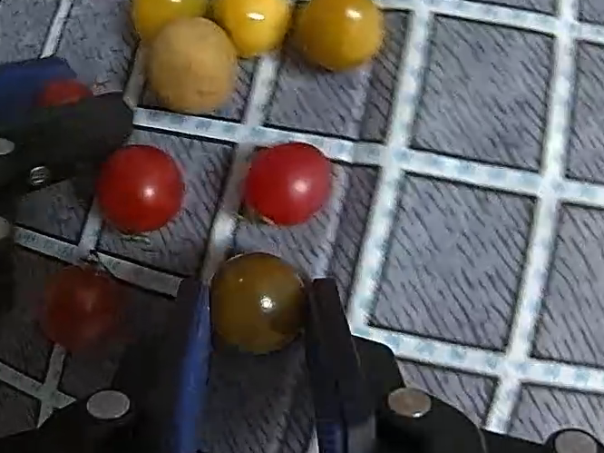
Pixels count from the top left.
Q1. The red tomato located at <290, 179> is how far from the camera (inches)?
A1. 4.9 in

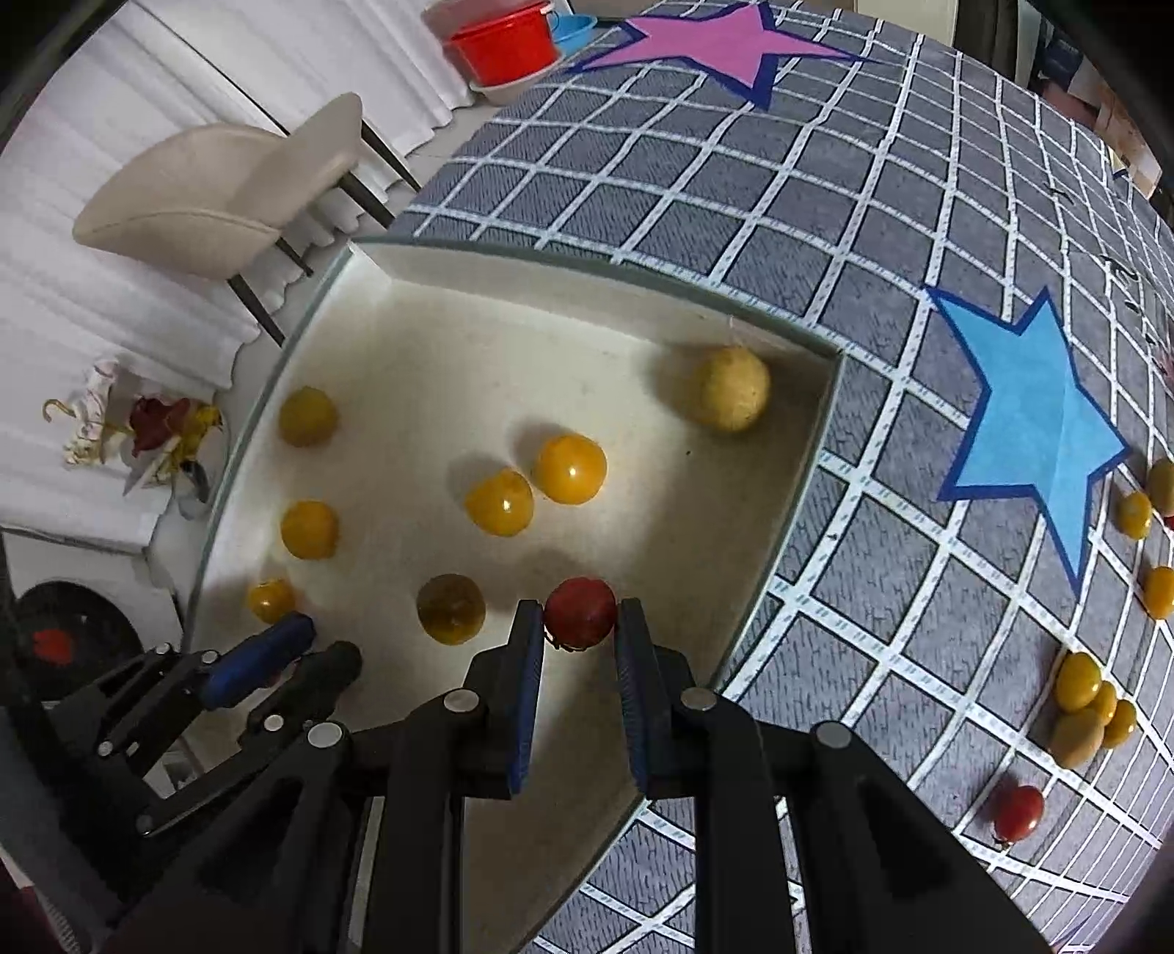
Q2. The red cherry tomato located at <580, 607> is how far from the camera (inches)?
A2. 4.7 in

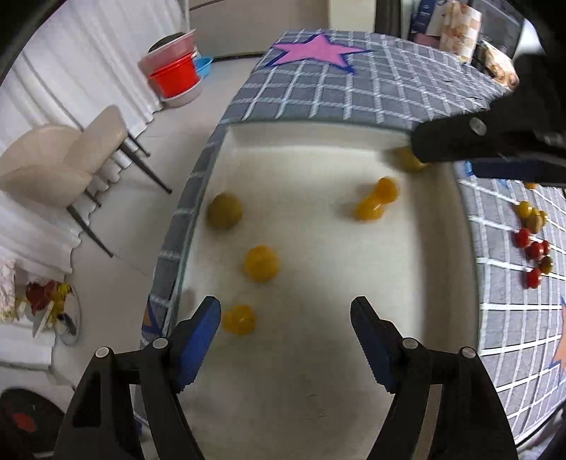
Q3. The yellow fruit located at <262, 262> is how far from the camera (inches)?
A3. 5.6 in

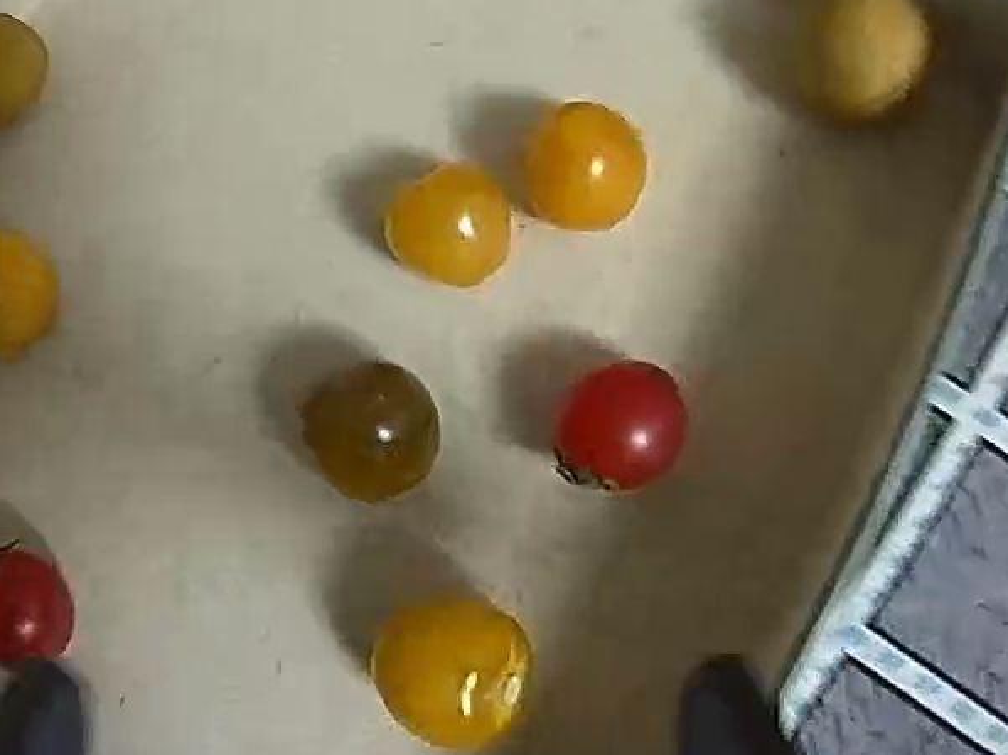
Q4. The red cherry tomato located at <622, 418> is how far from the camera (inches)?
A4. 6.0 in

